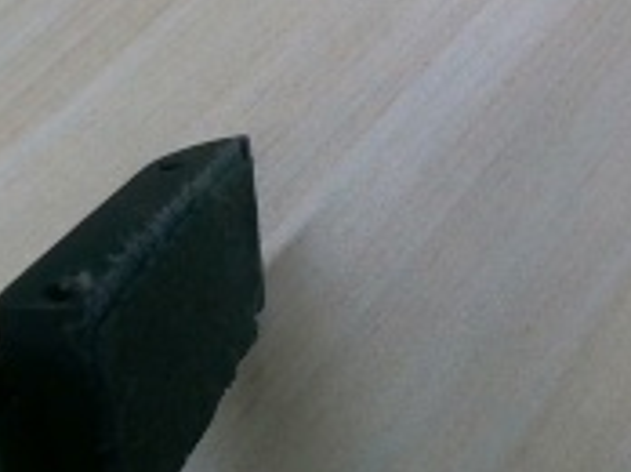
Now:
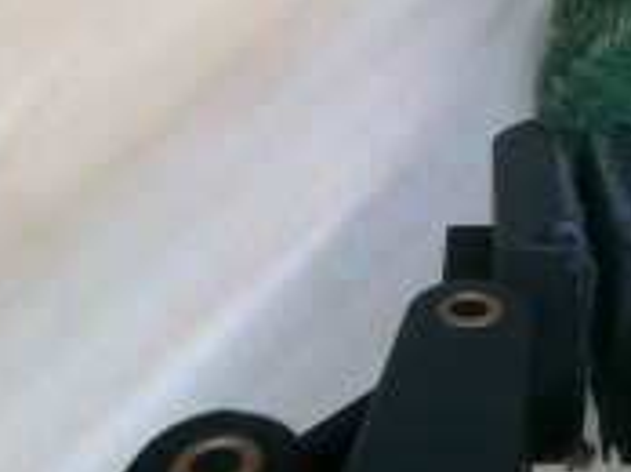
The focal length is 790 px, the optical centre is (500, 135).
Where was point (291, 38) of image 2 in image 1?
out of view
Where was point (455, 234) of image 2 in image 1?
on the gripper
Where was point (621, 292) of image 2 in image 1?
on the gripper
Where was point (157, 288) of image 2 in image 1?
out of view
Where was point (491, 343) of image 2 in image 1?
on the gripper
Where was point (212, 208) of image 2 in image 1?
out of view
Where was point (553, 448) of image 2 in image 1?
on the gripper
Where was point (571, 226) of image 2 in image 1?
on the gripper
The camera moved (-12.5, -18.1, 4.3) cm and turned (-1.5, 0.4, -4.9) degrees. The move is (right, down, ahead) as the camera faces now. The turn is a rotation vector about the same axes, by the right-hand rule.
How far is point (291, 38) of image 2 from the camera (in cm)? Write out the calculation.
Match in image 1: out of view, so can't triangulate
Depth by eye: about 16.3 cm
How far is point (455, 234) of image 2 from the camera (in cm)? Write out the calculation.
Match in image 1: it moves with the camera, so can't triangulate
Depth by eye: about 9.3 cm
